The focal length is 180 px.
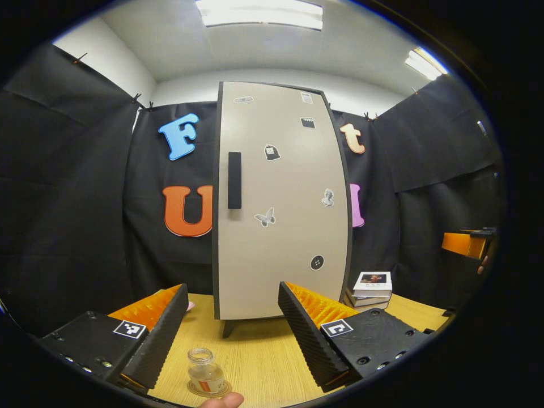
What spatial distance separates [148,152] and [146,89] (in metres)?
1.201

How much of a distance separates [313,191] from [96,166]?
0.913 meters

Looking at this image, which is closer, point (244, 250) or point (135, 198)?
point (244, 250)

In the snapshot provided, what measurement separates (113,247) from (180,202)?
0.453m

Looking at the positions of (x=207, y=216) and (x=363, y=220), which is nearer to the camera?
(x=207, y=216)

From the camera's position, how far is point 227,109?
39.8 centimetres

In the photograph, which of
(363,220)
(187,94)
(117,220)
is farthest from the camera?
(187,94)

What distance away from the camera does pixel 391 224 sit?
3.325 ft

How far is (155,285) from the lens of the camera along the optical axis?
0.736 meters

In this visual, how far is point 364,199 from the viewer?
102.3 cm

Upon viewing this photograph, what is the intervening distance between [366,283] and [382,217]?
605 mm

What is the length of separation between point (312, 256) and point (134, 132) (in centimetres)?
115.3

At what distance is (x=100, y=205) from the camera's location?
0.551m

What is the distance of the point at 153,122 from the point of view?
0.833m

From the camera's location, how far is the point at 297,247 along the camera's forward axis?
1.297 feet

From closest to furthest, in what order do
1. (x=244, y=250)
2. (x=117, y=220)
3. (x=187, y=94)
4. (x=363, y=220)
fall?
1. (x=244, y=250)
2. (x=117, y=220)
3. (x=363, y=220)
4. (x=187, y=94)

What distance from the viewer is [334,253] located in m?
0.426

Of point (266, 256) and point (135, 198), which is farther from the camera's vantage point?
point (135, 198)

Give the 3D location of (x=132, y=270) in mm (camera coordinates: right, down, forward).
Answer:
(-731, 421, 703)

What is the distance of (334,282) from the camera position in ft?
1.366

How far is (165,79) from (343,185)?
219.6 centimetres

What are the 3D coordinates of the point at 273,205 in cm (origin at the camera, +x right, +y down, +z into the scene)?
(0.3, 0.3, 39.2)

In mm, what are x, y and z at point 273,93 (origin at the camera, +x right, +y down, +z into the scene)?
(24, -374, 453)
